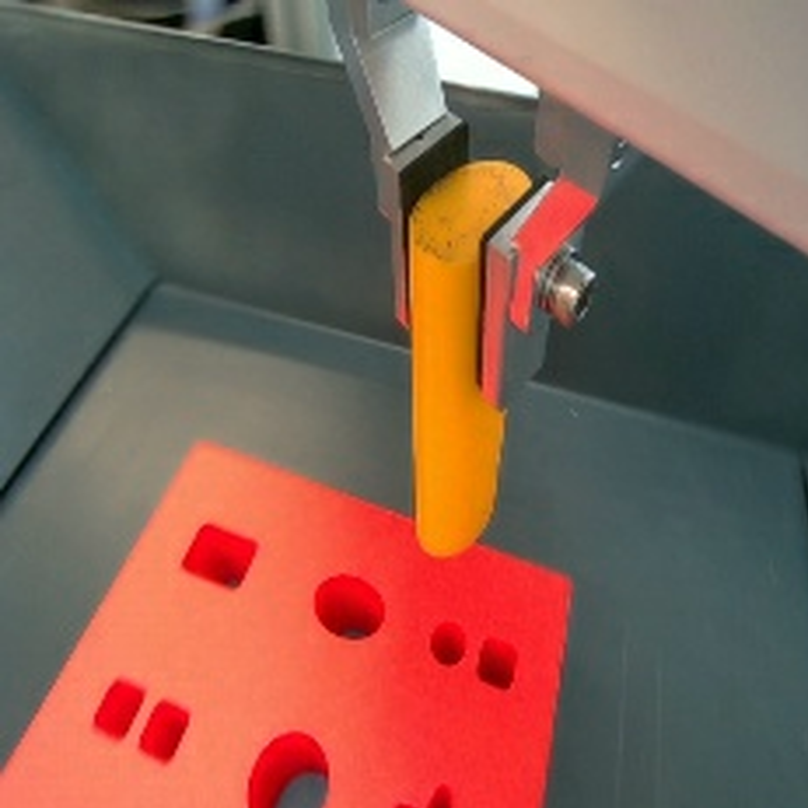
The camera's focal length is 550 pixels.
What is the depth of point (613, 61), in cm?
6.8
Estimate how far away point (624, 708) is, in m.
0.311
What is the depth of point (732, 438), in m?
0.408
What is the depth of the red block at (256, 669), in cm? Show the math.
Physical size: about 23.9 cm
Edges: (64, 669), (557, 669)
Size in the image = 557 - 64 = 493 px
Distance = focal length * physical size / size in the image = 550 * 23.9 / 493 = 26.7 cm
